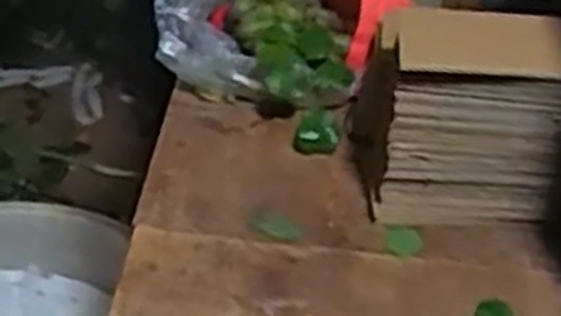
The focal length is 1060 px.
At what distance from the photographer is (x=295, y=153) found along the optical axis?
0.89 meters

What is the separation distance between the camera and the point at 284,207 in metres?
0.83

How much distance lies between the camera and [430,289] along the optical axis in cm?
75.9

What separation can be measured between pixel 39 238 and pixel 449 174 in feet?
2.69

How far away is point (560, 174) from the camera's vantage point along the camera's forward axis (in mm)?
783

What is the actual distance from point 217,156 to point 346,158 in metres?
0.11

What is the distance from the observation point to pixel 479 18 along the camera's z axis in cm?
79.4

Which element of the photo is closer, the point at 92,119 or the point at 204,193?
the point at 204,193

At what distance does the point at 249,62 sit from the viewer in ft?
3.01

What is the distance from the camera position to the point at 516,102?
75.8 cm

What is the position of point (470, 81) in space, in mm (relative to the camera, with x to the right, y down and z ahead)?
(132, -53, 751)

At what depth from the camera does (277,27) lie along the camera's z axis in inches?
37.47

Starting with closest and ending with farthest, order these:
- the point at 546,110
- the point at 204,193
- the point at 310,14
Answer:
the point at 546,110 → the point at 204,193 → the point at 310,14

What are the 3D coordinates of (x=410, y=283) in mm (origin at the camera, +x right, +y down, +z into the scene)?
(92, 89, 766)

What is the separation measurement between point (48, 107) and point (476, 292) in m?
1.69

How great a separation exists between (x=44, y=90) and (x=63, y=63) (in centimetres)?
8.2

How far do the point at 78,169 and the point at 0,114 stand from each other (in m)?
0.33

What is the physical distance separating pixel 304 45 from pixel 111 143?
123.1cm

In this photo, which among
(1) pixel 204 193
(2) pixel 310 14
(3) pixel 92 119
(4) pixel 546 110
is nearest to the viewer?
(4) pixel 546 110

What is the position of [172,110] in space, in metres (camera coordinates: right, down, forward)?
(-0.097, -0.043, 0.952)

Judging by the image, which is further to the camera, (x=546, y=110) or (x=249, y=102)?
(x=249, y=102)

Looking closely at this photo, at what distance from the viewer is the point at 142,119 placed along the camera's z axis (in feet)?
6.96

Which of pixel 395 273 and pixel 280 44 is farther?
pixel 280 44
